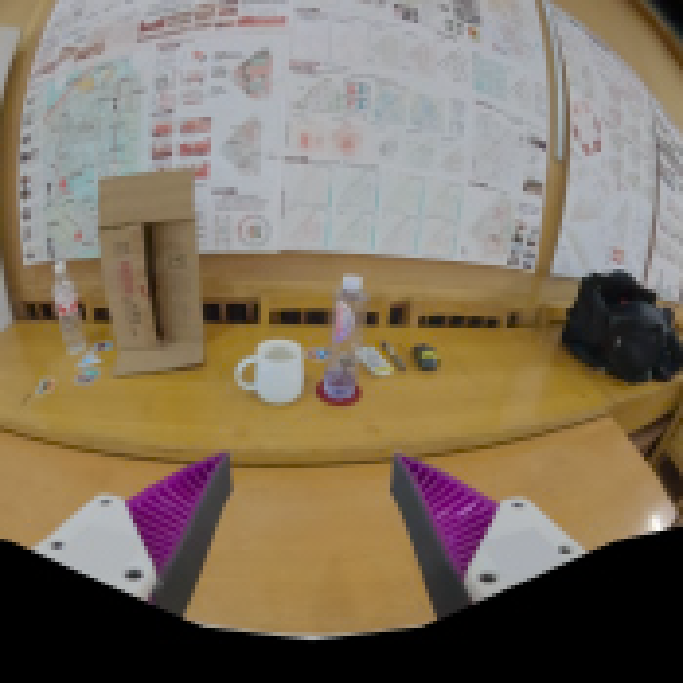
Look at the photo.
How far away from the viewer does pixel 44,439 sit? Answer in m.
Measured from the camera, pixel 44,439 is 0.444 m away.
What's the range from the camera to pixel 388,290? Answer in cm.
The estimated depth of pixel 388,290 from the camera is 97.6 cm.
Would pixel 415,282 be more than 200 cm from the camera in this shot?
nope
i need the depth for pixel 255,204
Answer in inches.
The range from the camera to pixel 255,204 is 30.6 in.
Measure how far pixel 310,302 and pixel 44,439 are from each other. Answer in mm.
The segment joining pixel 310,302 and pixel 44,439 has a length of 749 mm.
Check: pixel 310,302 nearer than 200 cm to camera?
yep
